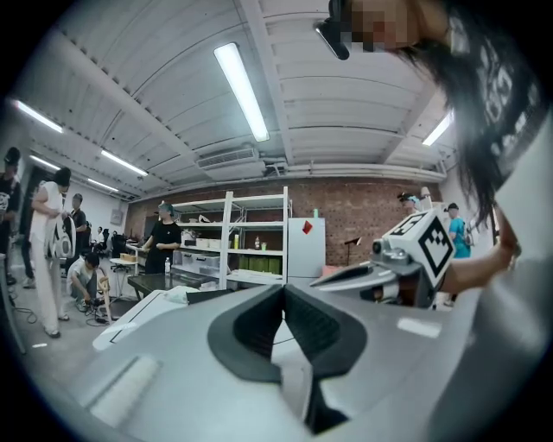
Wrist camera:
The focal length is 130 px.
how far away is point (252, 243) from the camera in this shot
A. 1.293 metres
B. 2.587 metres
B.
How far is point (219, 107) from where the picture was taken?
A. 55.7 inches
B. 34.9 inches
A.
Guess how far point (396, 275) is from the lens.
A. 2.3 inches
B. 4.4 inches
B.
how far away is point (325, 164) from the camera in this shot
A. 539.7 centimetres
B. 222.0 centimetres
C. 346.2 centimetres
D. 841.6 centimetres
B.
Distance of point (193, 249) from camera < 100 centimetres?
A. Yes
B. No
B.
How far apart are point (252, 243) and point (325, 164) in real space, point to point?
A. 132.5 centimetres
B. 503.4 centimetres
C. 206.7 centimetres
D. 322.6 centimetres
C.
